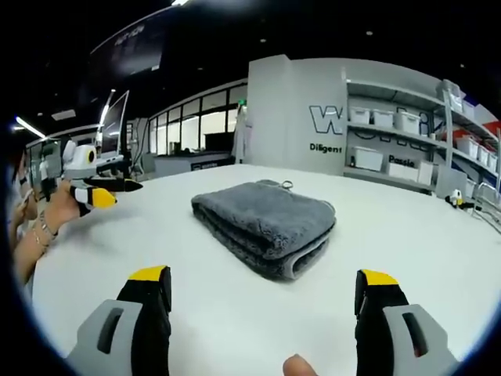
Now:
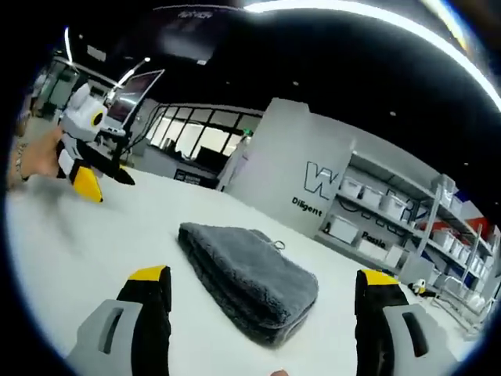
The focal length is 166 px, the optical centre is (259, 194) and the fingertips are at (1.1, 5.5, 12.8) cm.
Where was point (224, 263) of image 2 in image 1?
[225, 212]
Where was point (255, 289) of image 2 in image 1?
[251, 223]
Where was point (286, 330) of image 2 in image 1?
[293, 259]
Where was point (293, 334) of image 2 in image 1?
[311, 264]
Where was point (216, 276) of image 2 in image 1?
[225, 228]
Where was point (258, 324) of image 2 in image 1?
[263, 257]
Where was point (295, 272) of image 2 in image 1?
[302, 203]
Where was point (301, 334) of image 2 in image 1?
[321, 262]
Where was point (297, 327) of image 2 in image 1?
[316, 255]
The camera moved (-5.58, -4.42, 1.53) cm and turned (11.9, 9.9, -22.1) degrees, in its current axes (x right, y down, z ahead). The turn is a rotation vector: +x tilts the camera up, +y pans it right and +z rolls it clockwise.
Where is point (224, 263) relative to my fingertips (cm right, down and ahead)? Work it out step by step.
In image 1: (225, 212)
Lens distortion: small
With the camera's turn undone = (225, 212) rotated by (-11.9, -9.9, 22.1) degrees = (181, 228)
Disparity in x = 181 − 224 = -43 px
Pixels from centre = 181 − 259 = -78 px
Depth = (focal length × move right − pixels from centre × move ahead) ÷ disparity = (166 × (-5.58) − (-78) × 1.53) ÷ (-43) = (-926.28 − (-119.34)) ÷ (-43) = -806.94 ÷ (-43) = 18.8 cm
Right of the camera ≈ -4.3 cm
Down from the camera ≈ 8.5 cm
From the fingertips = (right, down, depth) − fingertips = (-4.3, 8.5, 18.8) − (1.1, 5.5, 12.8) = (-5.4, 3.0, 6.0) cm
Between the fingers? no
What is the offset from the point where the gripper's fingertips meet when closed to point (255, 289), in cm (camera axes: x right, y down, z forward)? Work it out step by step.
In image 1: (251, 223)
Lens distortion: large, but it mostly cancels out here
With the camera's turn undone = (251, 223) rotated by (-11.9, -9.9, 22.1) degrees = (203, 250)
Disparity in x = 203 − 255 = -52 px
Pixels from centre = 203 − 259 = -56 px
Depth = (focal length × move right − pixels from centre × move ahead) ÷ disparity = (166 × (-5.58) − (-56) × 1.53) ÷ (-52) = (-926.28 − (-85.68)) ÷ (-52) = -840.6 ÷ (-52) = 16.2 cm
Right of the camera ≈ -0.4 cm
Down from the camera ≈ 10.5 cm
From the fingertips = (right, down, depth) − fingertips = (-0.4, 10.5, 16.2) − (1.1, 5.5, 12.8) = (-1.5, 5.0, 3.4) cm
Between the fingers? no
